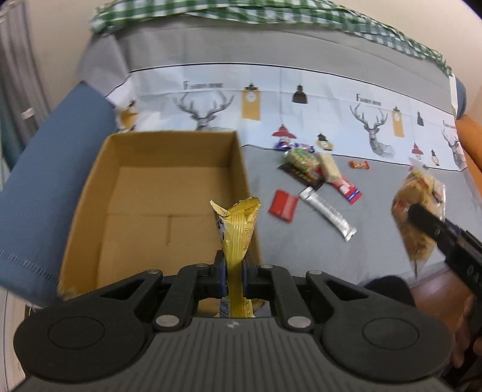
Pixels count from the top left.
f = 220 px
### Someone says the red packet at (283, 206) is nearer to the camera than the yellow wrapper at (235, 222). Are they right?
no

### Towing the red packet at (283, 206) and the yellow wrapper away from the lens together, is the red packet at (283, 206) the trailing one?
no

